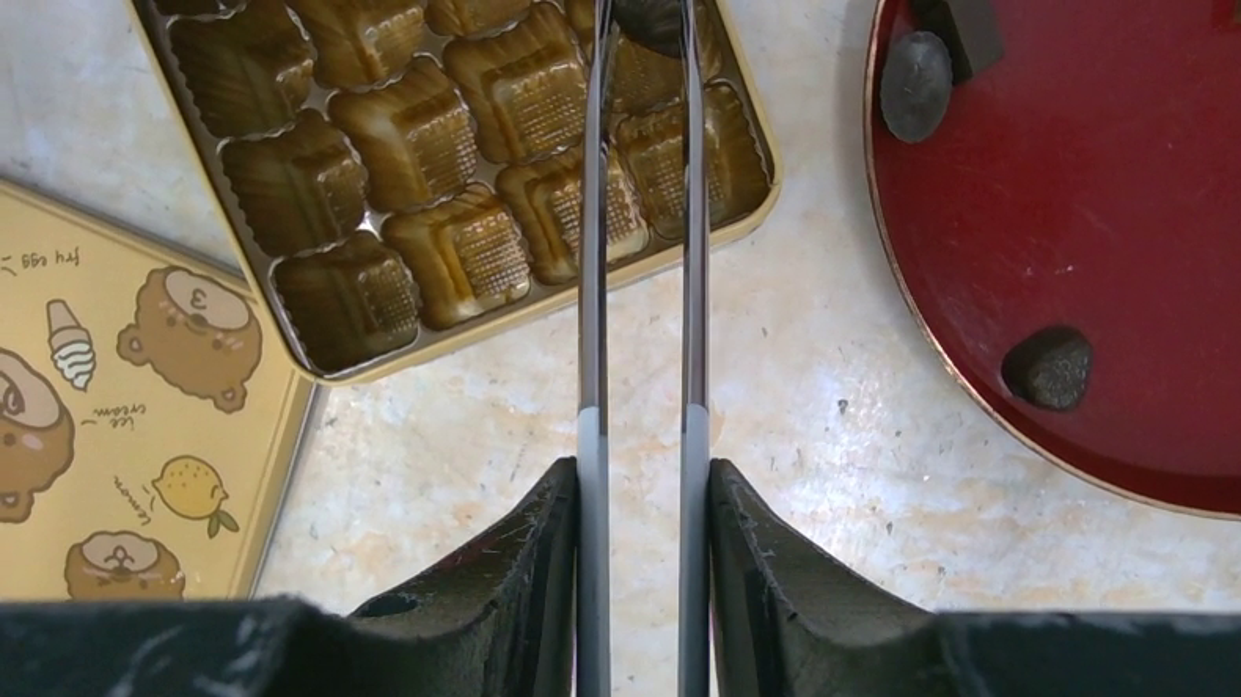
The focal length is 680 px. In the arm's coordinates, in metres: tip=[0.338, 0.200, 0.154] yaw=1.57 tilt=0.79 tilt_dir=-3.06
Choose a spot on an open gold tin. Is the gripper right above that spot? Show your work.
Open gold tin: at (517, 313)
Spot straight below the gripper: (680, 403)
Error right in the picture ≈ -0.052 m
Error up in the picture ≈ 0.036 m
Picture right, in the arm's axes = (cos(yaw), sin(yaw)) = (cos(1.57), sin(1.57)) = (0.001, 1.000)
Picture up, in the arm's axes = (-sin(yaw), cos(yaw)) = (-1.000, 0.001)
Move = error right × picture right + error up × picture up = -0.052 × (0.001, 1.000) + 0.036 × (-1.000, 0.001) = (-0.036, -0.052) m
New position = tip + move = (0.338, 0.200) + (-0.036, -0.052) = (0.302, 0.148) m
Distance to move = √((-0.036)² + (-0.052)²) = 0.063 m
Lined up (within 0.02 m)? 0.063 ≥ 0.02, so no
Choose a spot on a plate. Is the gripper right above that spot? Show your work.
Plate: at (1131, 283)
Spot straight below the gripper: (680, 403)
Error right in the picture ≈ 0.176 m
Error up in the picture ≈ 0.051 m
Picture right, in the arm's axes = (cos(yaw), sin(yaw)) = (cos(1.57), sin(1.57)) = (0.001, 1.000)
Picture up, in the arm's axes = (-sin(yaw), cos(yaw)) = (-1.000, 0.001)
Move = error right × picture right + error up × picture up = 0.176 × (0.001, 1.000) + 0.051 × (-1.000, 0.001) = (-0.051, 0.176) m
New position = tip + move = (0.338, 0.200) + (-0.051, 0.176) = (0.287, 0.376) m
Distance to move = √((-0.051)² + 0.176²) = 0.183 m
Lined up (within 0.02 m)? 0.183 ≥ 0.02, so no
